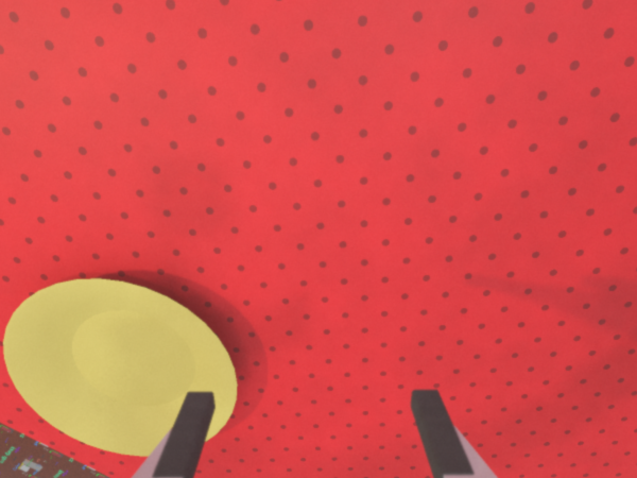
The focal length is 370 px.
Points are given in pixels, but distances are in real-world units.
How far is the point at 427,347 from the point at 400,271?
7.2 cm

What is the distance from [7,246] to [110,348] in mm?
102

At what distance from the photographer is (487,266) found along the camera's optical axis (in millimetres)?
255

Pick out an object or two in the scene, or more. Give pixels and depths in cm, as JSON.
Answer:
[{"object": "plate", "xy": [115, 362], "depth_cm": 28.9}]

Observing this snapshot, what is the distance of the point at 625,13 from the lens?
195mm

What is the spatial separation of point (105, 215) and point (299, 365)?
181mm

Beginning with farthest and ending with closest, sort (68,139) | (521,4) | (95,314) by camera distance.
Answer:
(95,314)
(68,139)
(521,4)

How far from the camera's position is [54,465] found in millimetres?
1297

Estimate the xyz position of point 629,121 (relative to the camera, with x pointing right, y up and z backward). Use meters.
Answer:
(0.180, 0.068, -0.216)

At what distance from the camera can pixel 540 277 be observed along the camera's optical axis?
0.847 ft

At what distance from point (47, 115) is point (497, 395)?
0.380 m

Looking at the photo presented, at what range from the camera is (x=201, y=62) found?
0.677ft

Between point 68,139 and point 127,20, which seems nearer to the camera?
point 127,20

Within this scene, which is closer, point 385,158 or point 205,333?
point 385,158

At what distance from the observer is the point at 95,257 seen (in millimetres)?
256

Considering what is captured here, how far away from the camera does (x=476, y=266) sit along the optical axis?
255mm

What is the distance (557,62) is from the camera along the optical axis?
0.205 metres

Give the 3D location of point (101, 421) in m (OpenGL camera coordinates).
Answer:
(-0.182, -0.153, -0.303)
